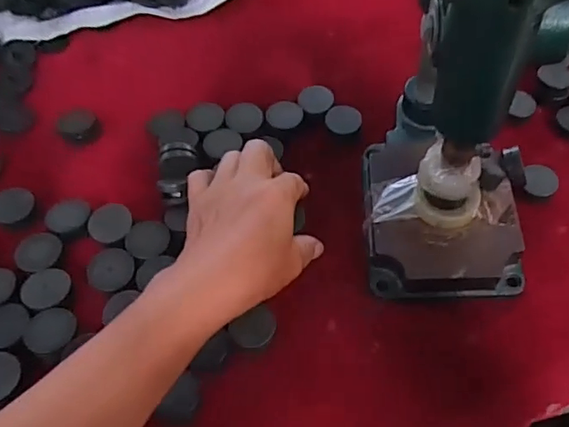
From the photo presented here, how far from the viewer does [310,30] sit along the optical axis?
53.7cm

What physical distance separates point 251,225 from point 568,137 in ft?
1.033

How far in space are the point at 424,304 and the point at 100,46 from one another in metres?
0.412

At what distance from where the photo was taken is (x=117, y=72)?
0.527m

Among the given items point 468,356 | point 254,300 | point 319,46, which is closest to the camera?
point 254,300

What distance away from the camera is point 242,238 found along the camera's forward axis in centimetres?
31.3

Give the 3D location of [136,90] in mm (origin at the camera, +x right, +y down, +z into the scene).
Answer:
(-137, -116, 510)

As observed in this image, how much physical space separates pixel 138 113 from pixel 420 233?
0.944 ft

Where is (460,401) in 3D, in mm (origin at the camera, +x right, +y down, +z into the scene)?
(129, 138, 349)

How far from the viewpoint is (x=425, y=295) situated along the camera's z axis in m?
0.367

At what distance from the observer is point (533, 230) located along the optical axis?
1.261 ft

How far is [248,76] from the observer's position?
50.9 centimetres

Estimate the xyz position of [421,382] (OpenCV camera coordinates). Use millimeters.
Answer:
(101, 124, 352)

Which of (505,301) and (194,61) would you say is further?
(194,61)

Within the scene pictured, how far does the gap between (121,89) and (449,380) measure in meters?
0.398

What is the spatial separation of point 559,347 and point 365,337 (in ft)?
0.470

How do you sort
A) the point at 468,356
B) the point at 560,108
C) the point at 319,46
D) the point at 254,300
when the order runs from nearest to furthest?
the point at 254,300 → the point at 468,356 → the point at 560,108 → the point at 319,46

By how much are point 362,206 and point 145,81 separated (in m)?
0.255

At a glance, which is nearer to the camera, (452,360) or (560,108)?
(452,360)

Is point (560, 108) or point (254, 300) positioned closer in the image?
point (254, 300)

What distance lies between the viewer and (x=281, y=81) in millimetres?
505

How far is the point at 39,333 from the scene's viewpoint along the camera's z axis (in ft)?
1.199

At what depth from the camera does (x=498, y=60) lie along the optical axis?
252 millimetres
